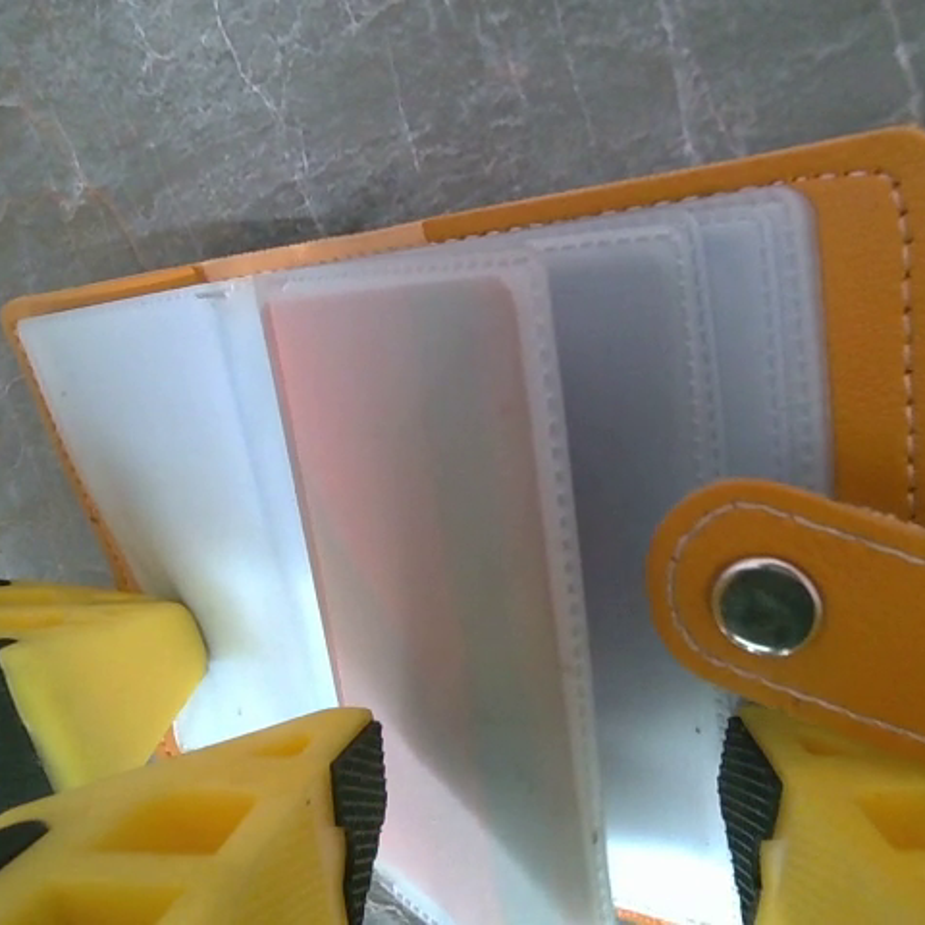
Q1. the move, not forward, that aims the claw at the red card located at <422, 579> (centimeters)?
A1. 1.8 centimeters left, 1.1 centimeters up

Q2. The red card located at <422, 579>: how far in front of the fingers, along the direction the hand points (centimeters)?
A2. 1.9 centimeters

